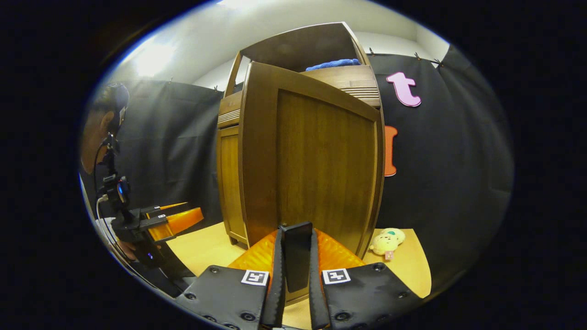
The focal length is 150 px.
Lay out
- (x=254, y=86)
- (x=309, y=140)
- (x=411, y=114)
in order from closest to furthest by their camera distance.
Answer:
1. (x=254, y=86)
2. (x=309, y=140)
3. (x=411, y=114)

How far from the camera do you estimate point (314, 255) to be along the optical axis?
0.299ft

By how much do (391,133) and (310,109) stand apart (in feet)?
2.76

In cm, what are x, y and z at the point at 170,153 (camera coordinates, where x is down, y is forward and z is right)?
(-16.2, 102.4, -119.0)

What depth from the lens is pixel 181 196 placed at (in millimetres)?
1103

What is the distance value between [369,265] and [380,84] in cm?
115.2

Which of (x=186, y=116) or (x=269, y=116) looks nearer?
(x=269, y=116)

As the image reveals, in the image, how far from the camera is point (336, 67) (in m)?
0.29

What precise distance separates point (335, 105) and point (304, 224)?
188 mm

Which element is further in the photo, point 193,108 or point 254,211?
point 193,108

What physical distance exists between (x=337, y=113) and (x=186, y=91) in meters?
1.70

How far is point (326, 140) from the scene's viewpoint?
19.4 centimetres

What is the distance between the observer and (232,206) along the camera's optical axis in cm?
54.3

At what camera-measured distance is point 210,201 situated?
127.0cm

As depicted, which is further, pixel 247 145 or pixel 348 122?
pixel 348 122

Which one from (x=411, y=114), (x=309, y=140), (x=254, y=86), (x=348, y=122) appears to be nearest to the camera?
(x=254, y=86)

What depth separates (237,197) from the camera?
1.699 ft

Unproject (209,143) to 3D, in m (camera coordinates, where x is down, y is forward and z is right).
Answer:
(-0.293, 1.285, -0.867)

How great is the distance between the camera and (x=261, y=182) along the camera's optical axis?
5.71 inches

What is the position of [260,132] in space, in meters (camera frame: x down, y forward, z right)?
(-0.042, 0.140, -0.034)

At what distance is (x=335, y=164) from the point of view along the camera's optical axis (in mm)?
208

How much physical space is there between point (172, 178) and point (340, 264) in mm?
1541

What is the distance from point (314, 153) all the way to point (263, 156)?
7.1cm
